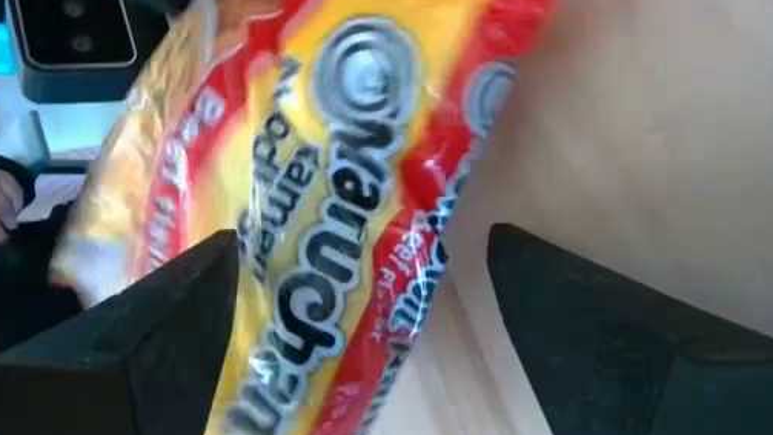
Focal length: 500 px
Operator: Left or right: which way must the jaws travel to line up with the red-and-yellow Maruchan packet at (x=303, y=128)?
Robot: Left.
